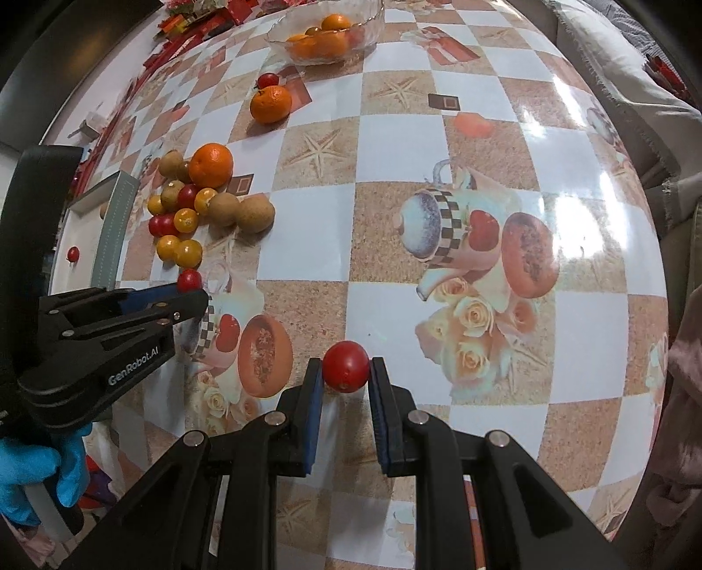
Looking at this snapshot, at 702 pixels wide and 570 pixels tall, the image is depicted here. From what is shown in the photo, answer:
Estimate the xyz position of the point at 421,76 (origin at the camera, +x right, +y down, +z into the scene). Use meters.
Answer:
(0.066, -0.192, 0.167)

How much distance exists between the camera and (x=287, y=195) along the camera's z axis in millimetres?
176

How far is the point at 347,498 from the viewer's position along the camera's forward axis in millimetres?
135

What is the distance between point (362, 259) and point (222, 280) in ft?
0.331

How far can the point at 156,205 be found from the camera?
0.631 ft

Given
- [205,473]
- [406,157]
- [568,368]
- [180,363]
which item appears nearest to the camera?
[205,473]

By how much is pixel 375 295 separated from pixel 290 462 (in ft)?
0.344

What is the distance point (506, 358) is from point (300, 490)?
0.151 meters

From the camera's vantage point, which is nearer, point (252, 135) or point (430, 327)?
point (430, 327)

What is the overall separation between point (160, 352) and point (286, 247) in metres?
0.102

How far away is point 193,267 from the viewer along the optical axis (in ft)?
0.617

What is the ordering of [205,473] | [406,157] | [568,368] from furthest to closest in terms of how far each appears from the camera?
[406,157] > [568,368] > [205,473]

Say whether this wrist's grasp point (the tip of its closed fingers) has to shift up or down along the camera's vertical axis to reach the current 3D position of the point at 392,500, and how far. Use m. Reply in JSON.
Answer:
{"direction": "down", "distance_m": 0.085}

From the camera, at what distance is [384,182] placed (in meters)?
0.160

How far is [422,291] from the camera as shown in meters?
0.145

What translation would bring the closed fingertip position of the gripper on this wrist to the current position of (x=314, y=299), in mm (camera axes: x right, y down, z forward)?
(-19, -36, 30)

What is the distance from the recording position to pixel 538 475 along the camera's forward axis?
0.044m

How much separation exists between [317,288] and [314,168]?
0.088 metres

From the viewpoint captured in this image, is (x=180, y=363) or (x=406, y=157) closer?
(x=406, y=157)

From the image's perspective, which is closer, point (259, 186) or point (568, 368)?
point (568, 368)

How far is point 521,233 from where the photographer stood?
133 mm

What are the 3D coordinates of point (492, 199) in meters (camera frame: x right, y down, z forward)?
(0.091, -0.062, 0.141)

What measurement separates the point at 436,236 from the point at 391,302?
0.047 metres

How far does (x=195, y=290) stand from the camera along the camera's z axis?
0.158 meters

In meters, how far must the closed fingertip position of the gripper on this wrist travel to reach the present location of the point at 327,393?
0.029

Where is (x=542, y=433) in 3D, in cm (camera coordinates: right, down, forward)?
(11.5, 7.9, 11.1)

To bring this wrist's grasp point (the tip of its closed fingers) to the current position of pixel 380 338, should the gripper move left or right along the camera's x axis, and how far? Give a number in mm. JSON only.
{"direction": "right", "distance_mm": 19}
